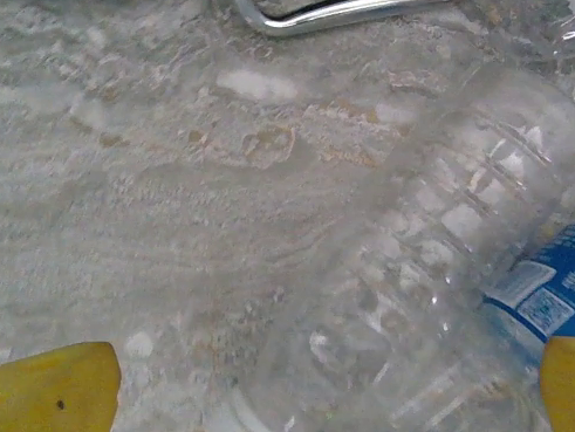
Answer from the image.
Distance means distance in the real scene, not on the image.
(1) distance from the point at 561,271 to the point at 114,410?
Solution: 12.9cm
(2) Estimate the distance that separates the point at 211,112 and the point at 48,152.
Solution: 6.8cm
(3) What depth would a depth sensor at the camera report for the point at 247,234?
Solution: 18.7cm
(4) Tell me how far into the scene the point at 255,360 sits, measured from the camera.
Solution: 18.4cm
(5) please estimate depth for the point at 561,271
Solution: 13.7cm
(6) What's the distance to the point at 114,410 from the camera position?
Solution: 9.8cm
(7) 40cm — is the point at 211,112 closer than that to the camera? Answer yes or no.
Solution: yes
